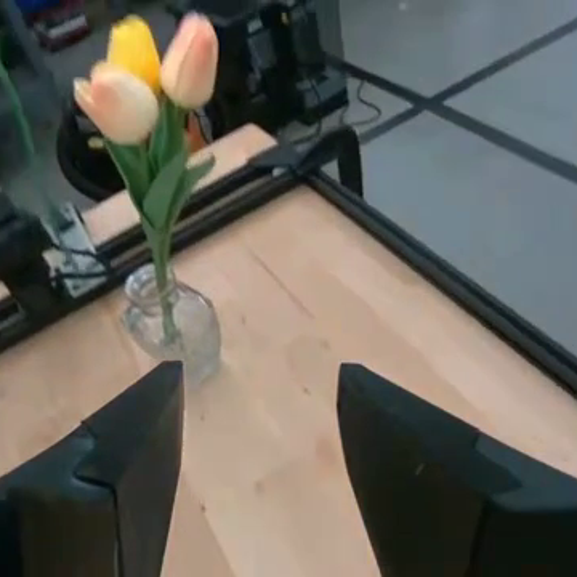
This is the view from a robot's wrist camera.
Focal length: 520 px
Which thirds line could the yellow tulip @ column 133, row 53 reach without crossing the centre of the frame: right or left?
left

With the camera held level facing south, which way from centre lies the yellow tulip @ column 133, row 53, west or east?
east

